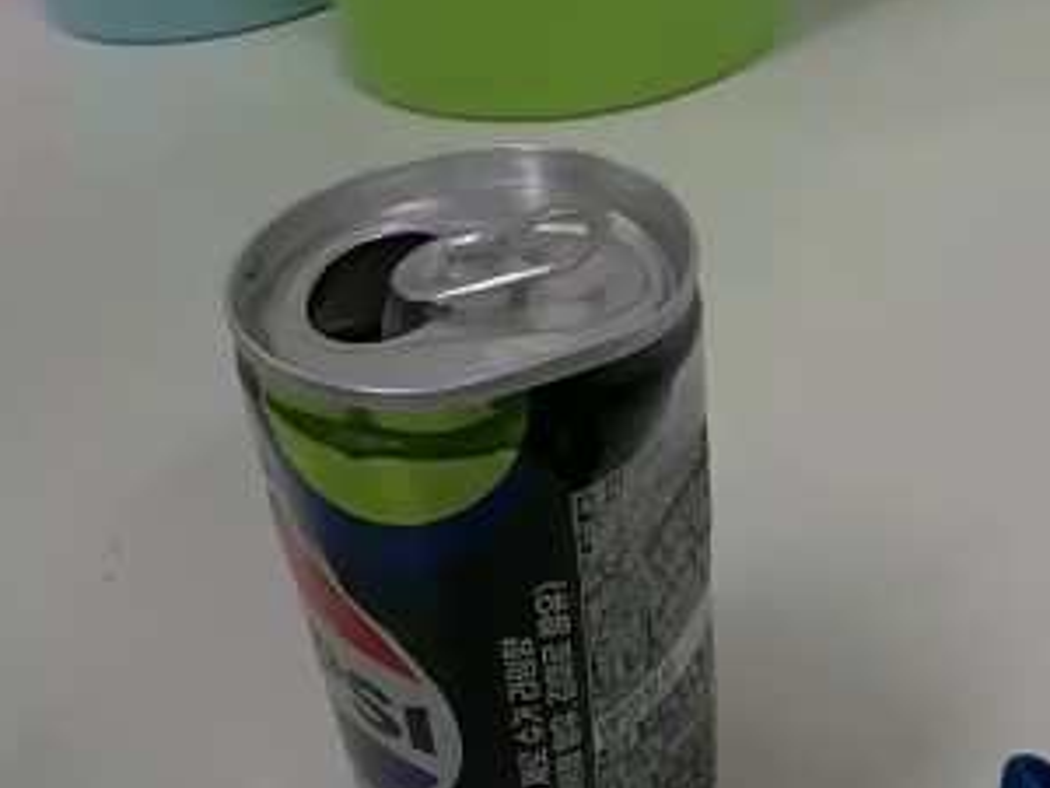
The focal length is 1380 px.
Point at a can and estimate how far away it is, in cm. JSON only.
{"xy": [484, 450], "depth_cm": 13.6}
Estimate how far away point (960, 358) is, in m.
0.295
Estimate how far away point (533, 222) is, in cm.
15.9
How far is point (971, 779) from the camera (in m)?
0.210
